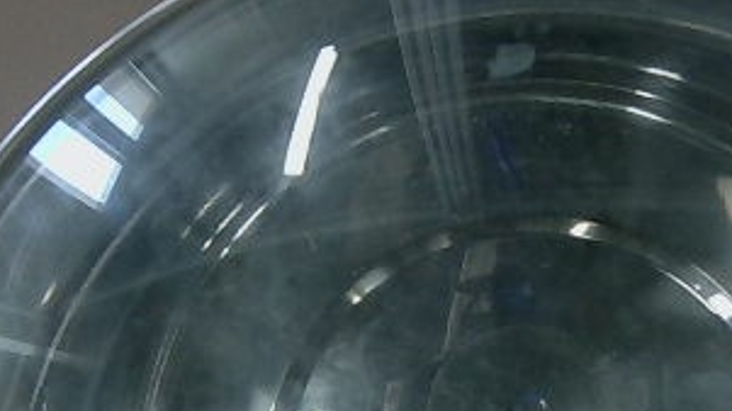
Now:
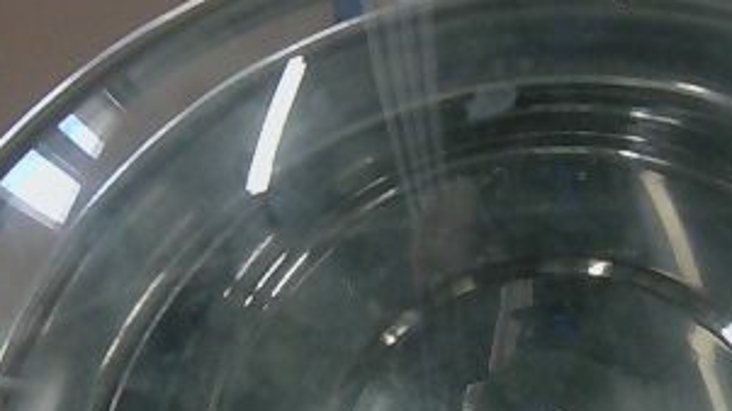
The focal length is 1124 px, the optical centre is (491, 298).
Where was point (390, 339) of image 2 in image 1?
[355, 298]
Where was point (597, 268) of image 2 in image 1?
[579, 229]
